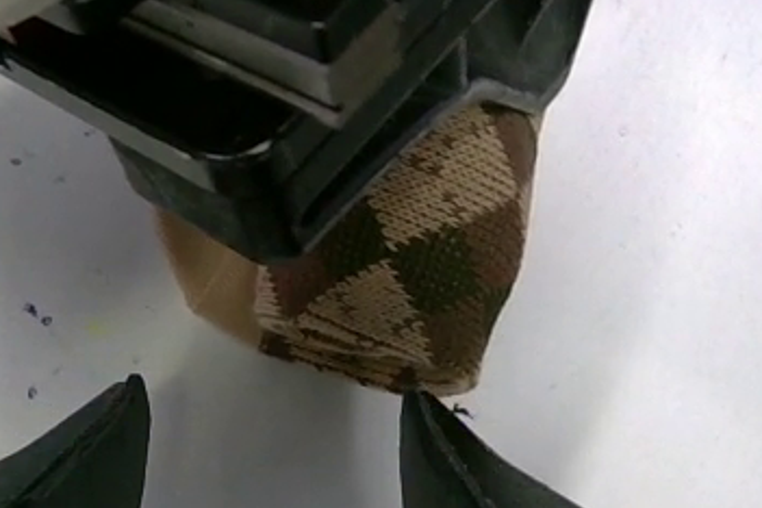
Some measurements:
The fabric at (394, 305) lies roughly 2.7 centimetres from the fingertips.
